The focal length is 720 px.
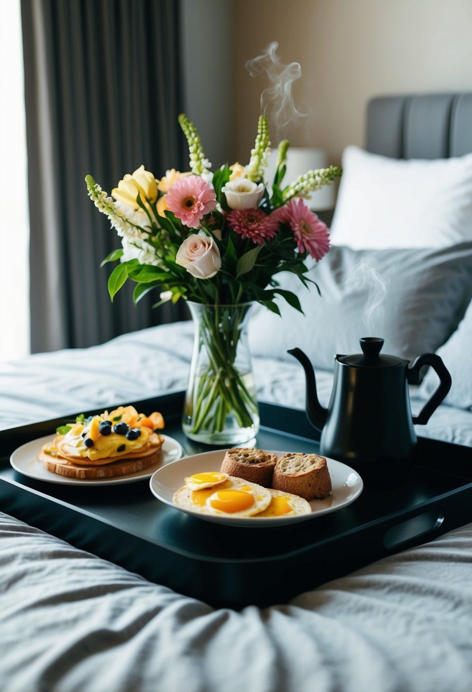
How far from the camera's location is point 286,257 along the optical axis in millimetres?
1353

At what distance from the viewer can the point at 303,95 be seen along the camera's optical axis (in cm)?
358

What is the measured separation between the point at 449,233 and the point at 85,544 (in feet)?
5.61

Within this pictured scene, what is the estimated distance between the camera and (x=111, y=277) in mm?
1394

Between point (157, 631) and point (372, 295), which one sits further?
point (372, 295)

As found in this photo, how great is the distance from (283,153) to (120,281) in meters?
0.42

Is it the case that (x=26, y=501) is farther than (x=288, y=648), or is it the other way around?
(x=26, y=501)

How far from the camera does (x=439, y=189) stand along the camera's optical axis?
2430 millimetres

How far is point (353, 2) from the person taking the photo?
3.28m

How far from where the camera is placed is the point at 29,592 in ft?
2.85

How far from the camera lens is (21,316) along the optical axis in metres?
3.36

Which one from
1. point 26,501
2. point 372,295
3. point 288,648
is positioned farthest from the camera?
point 372,295

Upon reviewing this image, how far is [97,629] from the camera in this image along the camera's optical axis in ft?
2.52

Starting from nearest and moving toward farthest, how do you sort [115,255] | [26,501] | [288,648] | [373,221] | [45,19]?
[288,648] < [26,501] < [115,255] < [373,221] < [45,19]

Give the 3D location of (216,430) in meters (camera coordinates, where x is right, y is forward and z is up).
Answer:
(-0.04, 1.43, -0.17)

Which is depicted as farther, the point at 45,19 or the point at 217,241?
the point at 45,19

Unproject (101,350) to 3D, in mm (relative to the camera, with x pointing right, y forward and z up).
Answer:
(-441, 2369, -16)

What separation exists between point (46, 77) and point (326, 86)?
1.30m

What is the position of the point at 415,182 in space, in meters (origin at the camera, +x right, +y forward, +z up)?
(0.63, 2.55, 0.57)

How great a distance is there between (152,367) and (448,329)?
0.84m

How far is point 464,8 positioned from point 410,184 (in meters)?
0.88

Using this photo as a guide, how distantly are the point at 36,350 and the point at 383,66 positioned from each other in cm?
203

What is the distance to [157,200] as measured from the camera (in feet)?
4.52
